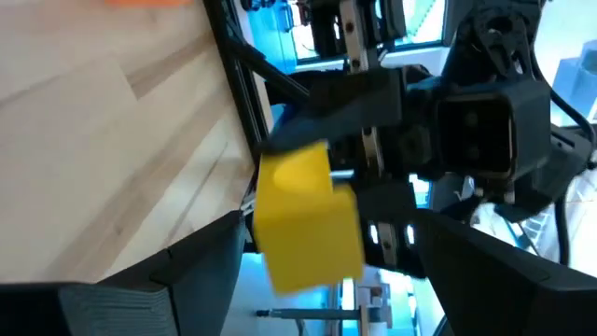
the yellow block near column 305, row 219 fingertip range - 2.7 centimetres
